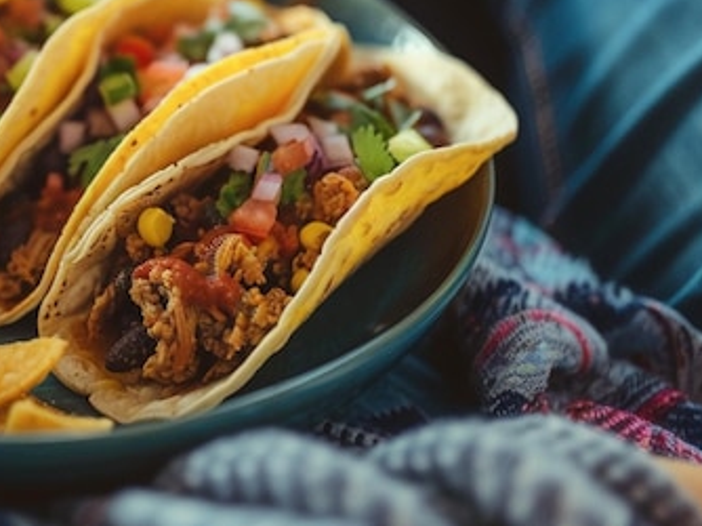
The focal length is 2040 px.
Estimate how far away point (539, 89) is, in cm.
70.9
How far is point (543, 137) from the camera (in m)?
0.697
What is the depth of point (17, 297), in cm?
57.0
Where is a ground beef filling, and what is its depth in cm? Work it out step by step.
Pixel: (234, 257)
Endpoints: (112, 371), (406, 102)
Size in the image = √((406 - 112)² + (371 - 102)²) = 398 px
Actual size ≈ 10.6 cm
Distance from the camera = focal length · actual size / size in the image = 2040 · 10.6 / 398 = 54.3 cm
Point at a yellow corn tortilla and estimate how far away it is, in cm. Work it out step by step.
Pixel: (341, 247)
Endpoints: (55, 373), (492, 91)
Size in the image = √((492 - 55)² + (373 - 91)²) = 520 px
Actual size ≈ 14.1 cm
Distance from the camera = focal length · actual size / size in the image = 2040 · 14.1 / 520 = 55.3 cm
